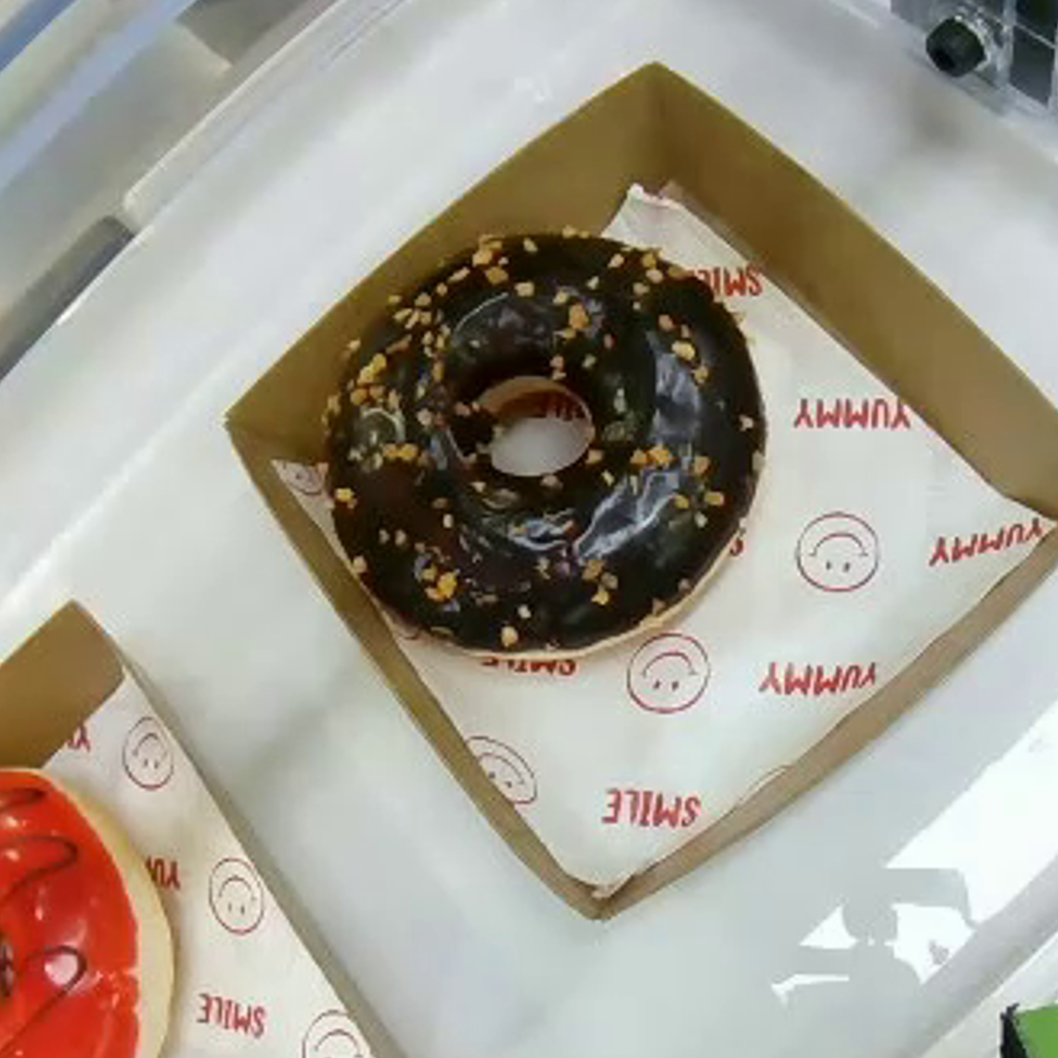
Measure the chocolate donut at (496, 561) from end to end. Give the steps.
Physical size ≈ 8.7 cm
Edges: (330, 457), (764, 430)
Size in pixels = √((764 − 330)² + (457 − 430)²) = 435 px
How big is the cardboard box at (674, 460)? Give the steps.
Physical size ≈ 13.7 cm
Edges: (402, 697), (905, 261)
Size in pixels = √((905 − 402)² + (697 − 261)²) = 666 px
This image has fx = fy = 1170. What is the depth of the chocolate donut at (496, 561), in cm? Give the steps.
Distance from the camera = focal length × physical size / size in pixels = 1170 × 8.7 / 435 = 23.4 cm
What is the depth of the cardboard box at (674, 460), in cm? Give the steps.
Distance from the camera = focal length × physical size / size in pixels = 1170 × 13.7 / 666 = 24.1 cm
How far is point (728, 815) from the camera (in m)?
0.22
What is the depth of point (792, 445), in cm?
24.3
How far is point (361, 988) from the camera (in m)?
0.25
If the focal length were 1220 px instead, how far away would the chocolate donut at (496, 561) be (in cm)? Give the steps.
Distance from the camera = focal length × physical size / size in pixels = 1220 × 8.7 / 435 = 24.4 cm
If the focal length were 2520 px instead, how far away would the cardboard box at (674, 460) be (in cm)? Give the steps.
Distance from the camera = focal length × physical size / size in pixels = 2520 × 13.7 / 666 = 51.8 cm
